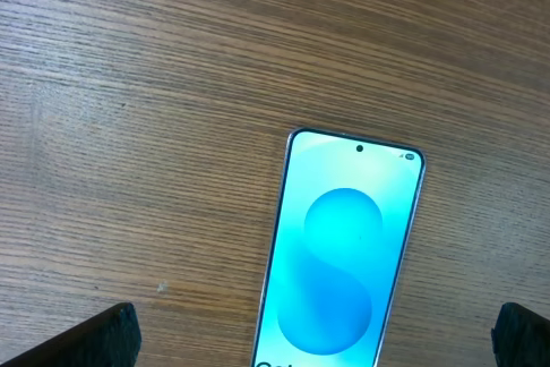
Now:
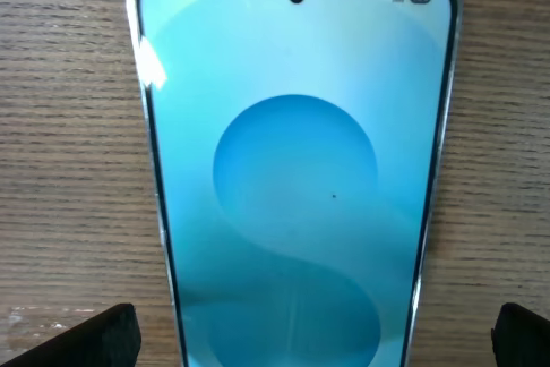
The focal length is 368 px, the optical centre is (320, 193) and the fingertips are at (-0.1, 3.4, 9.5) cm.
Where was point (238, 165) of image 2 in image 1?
[317, 217]
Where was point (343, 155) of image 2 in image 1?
[367, 219]
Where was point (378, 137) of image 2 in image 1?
[384, 213]
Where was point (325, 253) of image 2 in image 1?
[351, 266]
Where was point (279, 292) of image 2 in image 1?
[324, 287]
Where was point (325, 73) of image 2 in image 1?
[366, 181]
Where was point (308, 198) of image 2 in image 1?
[347, 237]
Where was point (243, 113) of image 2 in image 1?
[326, 193]
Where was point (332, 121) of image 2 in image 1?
[364, 202]
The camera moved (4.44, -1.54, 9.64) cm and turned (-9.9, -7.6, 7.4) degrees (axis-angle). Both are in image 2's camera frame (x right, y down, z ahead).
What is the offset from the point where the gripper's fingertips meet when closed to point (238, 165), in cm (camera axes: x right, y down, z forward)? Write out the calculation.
Match in image 1: (317, 217)
Lens distortion: small
Without the rotation = (317, 217) rotated by (9.9, 7.6, -7.4) degrees = (365, 150)
Parallax in x = 365 − 238 = 127 px
Pixels from centre = 365 − 320 = 45 px
Depth = (focal length × move right − pixels from centre × move ahead) ÷ parallax = (368 × 4.44 − 45 × 9.64) ÷ 127 = (1633.92 − 433.8) ÷ 127 = 1200.12 ÷ 127 = 9.4 cm
Right of the camera = (x − centre x) × depth ÷ focal length = (238 − 320) × 9.4 ÷ 368 = -2.1 cm
Down from the camera = (y − centre y) × depth ÷ focal length = (165 − 193) × 9.4 ÷ 368 = -0.7 cm
Offset = (right, down, depth) − fingertips = (-2.1, -0.7, 9.4) − (-0.1, 3.4, 9.5) = (-2.0, -4.1, -0.1) cm
Is that point where the fingertips would close? no
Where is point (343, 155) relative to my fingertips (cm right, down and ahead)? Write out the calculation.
Match in image 1: (367, 219)
Lens distortion: small
Without the rotation = (367, 219) rotated by (9.9, 7.6, -7.4) degrees = (417, 145)
Parallax in x = 417 − 343 = 74 px
Pixels from centre = 417 − 320 = 97 px
Depth = (focal length × move right − pixels from centre × move ahead) ÷ parallax = (368 × 4.44 − 97 × 9.64) ÷ 74 = (1633.92 − 935.08) ÷ 74 = 698.84 ÷ 74 = 9.4 cm
Right of the camera = (x − centre x) × depth ÷ focal length = (343 − 320) × 9.4 ÷ 368 = 0.6 cm
Down from the camera = (y − centre y) × depth ÷ focal length = (155 − 193) × 9.4 ÷ 368 = -1.0 cm
Offset = (right, down, depth) − fingertips = (0.6, -1.0, 9.4) − (-0.1, 3.4, 9.5) = (0.7, -4.4, -0.1) cm
Is that point where the fingertips would close? no
